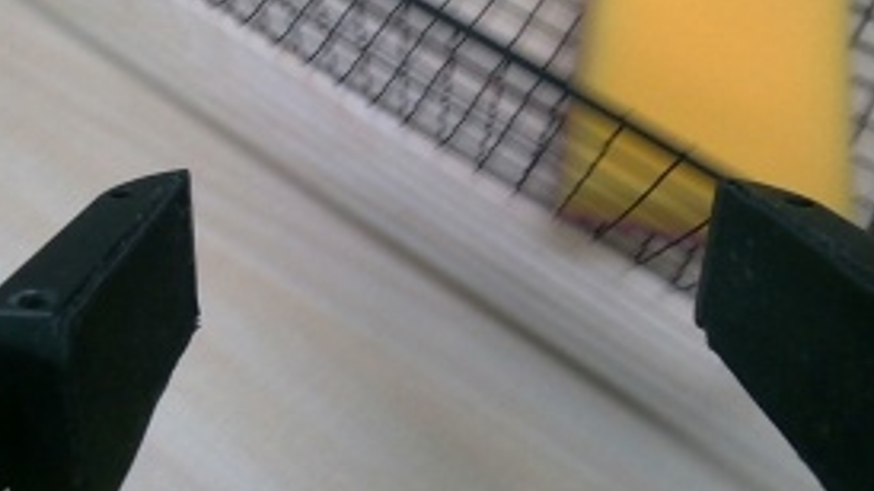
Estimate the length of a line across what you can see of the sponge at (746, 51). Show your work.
True span ≈ 7.3 cm
Endpoints: (582, 51), (846, 51)
Span in pixels = 846 − 582 = 264 px
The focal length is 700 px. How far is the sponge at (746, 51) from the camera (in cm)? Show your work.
Distance from the camera = focal length × true span ÷ span in pixels = 700 × 7.3 ÷ 264 = 19.4 cm
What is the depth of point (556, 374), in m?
0.192
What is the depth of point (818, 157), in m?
0.181
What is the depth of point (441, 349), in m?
0.195
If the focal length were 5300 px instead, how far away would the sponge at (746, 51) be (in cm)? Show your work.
Distance from the camera = focal length × true span ÷ span in pixels = 5300 × 7.3 ÷ 264 = 146.6 cm
